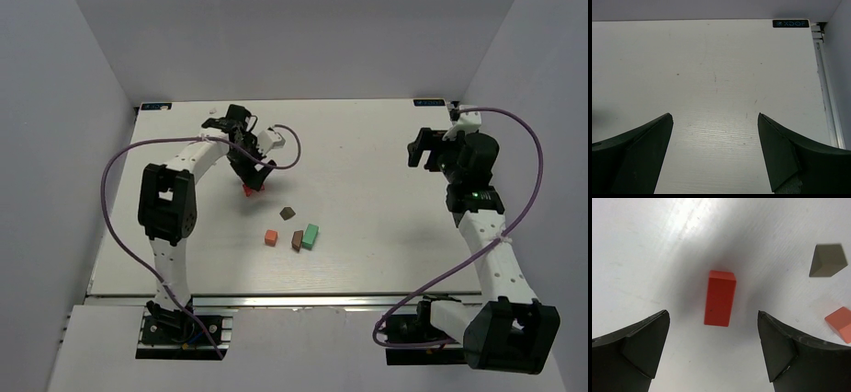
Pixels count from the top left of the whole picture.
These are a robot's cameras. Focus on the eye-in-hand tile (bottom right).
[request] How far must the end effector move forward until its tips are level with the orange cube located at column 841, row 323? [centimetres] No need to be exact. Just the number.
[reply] 2
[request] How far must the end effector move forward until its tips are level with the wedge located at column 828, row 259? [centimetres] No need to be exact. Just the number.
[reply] 6
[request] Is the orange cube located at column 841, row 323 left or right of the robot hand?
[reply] right
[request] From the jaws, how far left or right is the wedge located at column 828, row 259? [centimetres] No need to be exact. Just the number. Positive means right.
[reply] +12
